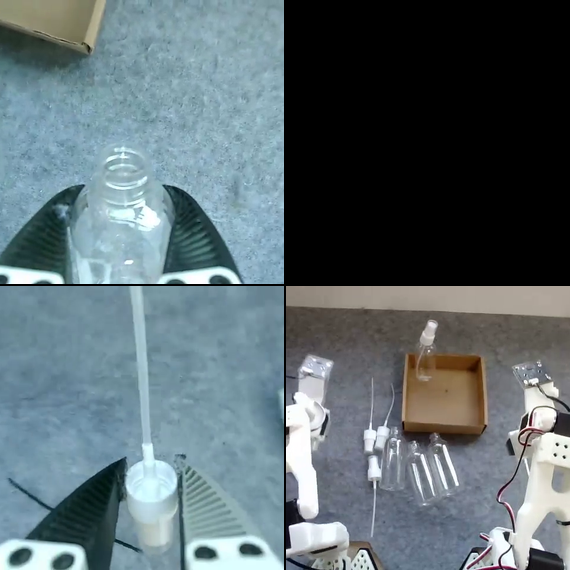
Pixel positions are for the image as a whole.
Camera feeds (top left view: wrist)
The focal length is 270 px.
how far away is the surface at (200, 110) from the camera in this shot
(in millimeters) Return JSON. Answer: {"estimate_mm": 229}
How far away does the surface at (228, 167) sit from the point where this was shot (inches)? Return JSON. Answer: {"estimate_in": 9.6}
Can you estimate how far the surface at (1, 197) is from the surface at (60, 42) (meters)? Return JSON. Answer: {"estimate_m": 0.135}
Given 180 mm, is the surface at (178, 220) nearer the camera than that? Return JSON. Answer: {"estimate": true}
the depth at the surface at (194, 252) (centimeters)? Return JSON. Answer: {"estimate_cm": 8.5}
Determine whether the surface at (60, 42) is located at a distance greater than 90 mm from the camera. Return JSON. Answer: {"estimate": true}
